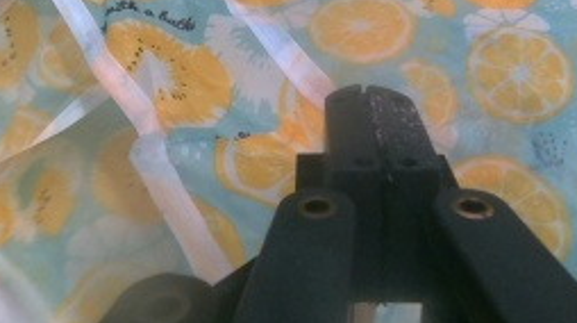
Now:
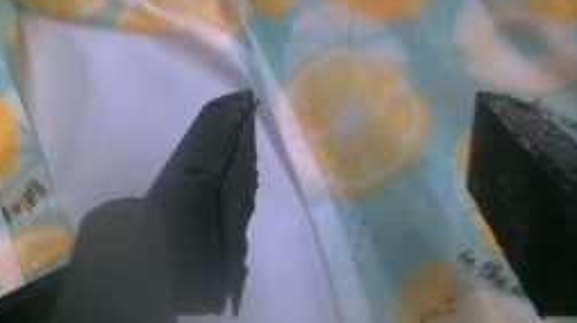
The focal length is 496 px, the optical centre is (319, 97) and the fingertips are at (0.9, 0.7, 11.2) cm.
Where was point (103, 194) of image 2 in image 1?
out of view
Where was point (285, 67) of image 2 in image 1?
[66, 285]
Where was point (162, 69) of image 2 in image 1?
out of view
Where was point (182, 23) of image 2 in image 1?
out of view
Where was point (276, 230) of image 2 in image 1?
out of view
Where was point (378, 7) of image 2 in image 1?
[153, 214]
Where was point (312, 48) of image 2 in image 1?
[88, 265]
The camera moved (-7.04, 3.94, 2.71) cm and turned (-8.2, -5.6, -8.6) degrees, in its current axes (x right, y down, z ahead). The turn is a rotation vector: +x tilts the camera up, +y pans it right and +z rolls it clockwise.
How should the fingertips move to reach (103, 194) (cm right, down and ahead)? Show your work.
Same point in image 1: out of view, so can't triangulate
Depth: about 16.1 cm
Right of the camera = (x - centre x) * depth / focal length = (103 - 319) * 16.1 / 496 = -7.0 cm
Down from the camera = (y - centre y) * depth / focal length = (194 - 97) * 16.1 / 496 = 3.1 cm
Offset = (right, down, depth) - fingertips = (-7.0, 3.1, 16.1) - (0.9, 0.7, 11.2) = (-7.9, 2.4, 4.9) cm
Is that point where the fingertips would close? no
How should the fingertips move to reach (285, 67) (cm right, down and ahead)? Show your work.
Same point in image 1: (66, 285)
Lens distortion: small
Corrected for the turn = (66, 285) rotated by (8.2, 5.6, 8.6) degrees = (114, 169)
Parallax in x = 114 - 285 = -171 px
Pixels from centre = 114 - 319 = -205 px
Depth = (focal length * move right - pixels from centre * move ahead) / parallax = (496 * (-7.04) - (-205) * 2.71) / (-171) = (-3491.84 - (-555.55)) / (-171) = -2936.29 / (-171) = 17.2 cm
Right of the camera = (x - centre x) * depth / focal length = (285 - 319) * 17.2 / 496 = -1.2 cm
Down from the camera = (y - centre y) * depth / focal length = (67 - 97) * 17.2 / 496 = -1.0 cm
Offset = (right, down, depth) - fingertips = (-1.2, -1.0, 17.2) - (0.9, 0.7, 11.2) = (-2.1, -1.7, 6.0) cm
Is that point where the fingertips would close? no
